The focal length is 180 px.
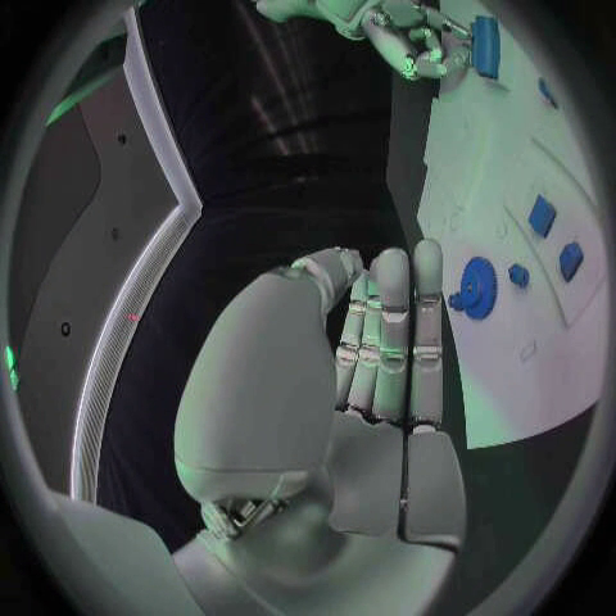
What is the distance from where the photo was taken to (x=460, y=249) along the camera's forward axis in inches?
7.22

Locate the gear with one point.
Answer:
(478,284)

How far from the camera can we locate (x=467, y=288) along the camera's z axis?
0.153 metres

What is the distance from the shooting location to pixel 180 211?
1176 mm
